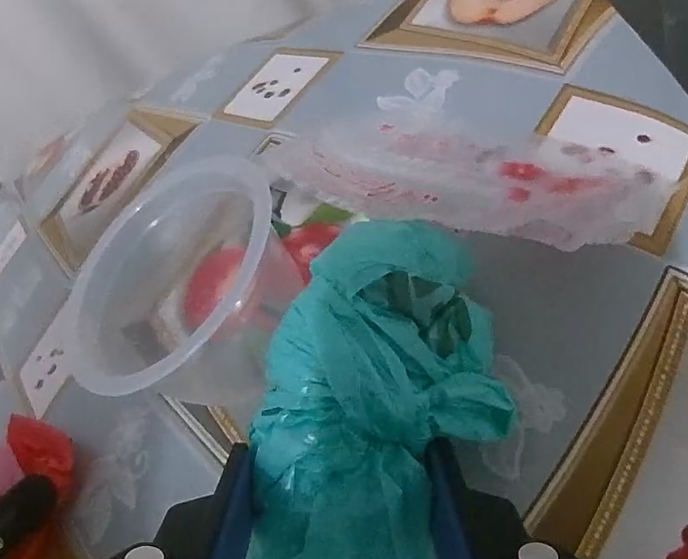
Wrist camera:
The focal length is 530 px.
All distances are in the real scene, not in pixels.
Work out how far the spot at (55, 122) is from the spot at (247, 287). 116.6 cm.
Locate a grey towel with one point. Not visible.
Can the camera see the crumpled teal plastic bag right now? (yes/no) Yes.
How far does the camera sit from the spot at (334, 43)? 30.6 cm.
